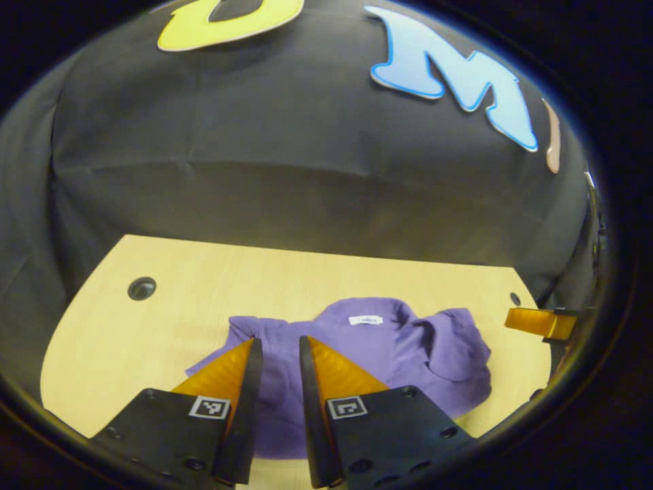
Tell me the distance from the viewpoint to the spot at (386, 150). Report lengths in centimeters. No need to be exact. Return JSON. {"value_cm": 33}
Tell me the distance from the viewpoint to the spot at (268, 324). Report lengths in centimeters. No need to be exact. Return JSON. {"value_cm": 27}
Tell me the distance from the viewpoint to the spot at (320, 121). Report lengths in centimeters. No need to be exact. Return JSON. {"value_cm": 31}
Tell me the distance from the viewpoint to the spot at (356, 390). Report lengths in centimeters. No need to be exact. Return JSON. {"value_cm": 8}
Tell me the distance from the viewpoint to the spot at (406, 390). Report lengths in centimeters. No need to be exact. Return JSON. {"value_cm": 7}
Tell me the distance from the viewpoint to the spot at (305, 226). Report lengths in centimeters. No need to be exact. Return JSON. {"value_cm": 42}
